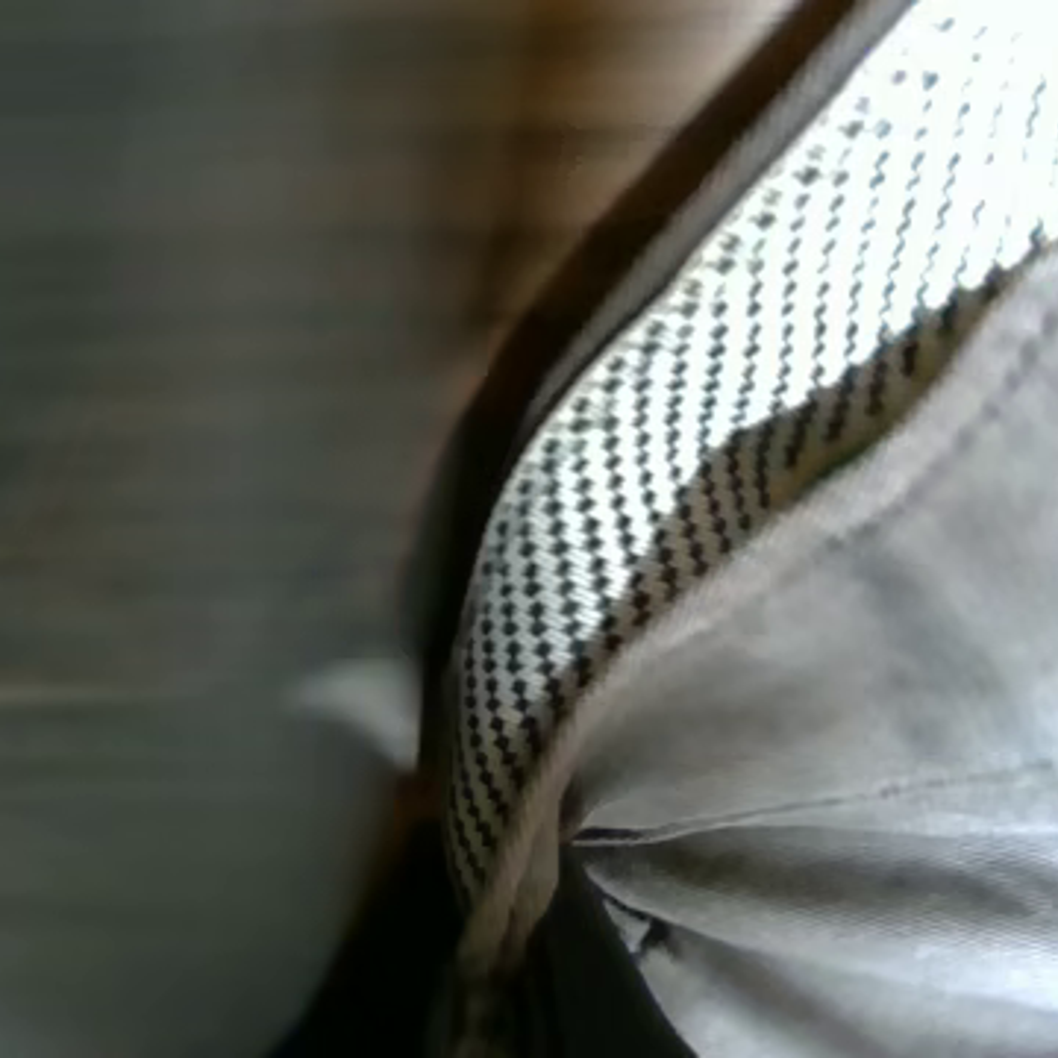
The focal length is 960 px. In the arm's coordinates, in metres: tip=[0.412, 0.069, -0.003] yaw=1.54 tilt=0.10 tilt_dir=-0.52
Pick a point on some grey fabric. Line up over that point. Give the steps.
Grey fabric: pixel (988, 774)
Going straight down, the gripper lands at: (481, 863)
Gap right in the picture ≈ 0.044 m
Gap up in the picture ≈ 0.017 m
Picture right, in the arm's axes = (cos(yaw), sin(yaw)) = (cos(1.54), sin(1.54)) = (0.031, 1.000)
Picture up, in the arm's axes = (-sin(yaw), cos(yaw)) = (-1.000, 0.031)
Move = gap right × picture right + gap up × picture up = 0.044 × (0.031, 1.000) + 0.017 × (-1.000, 0.031) = (-0.016, 0.045) m
New position = tip + move = (0.412, 0.069) + (-0.016, 0.045) = (0.396, 0.114) m
Distance to move = √((-0.016)² + 0.045²) = 0.048 m
Lined up already (within 0.02 m)? 0.048 ≥ 0.02, so no
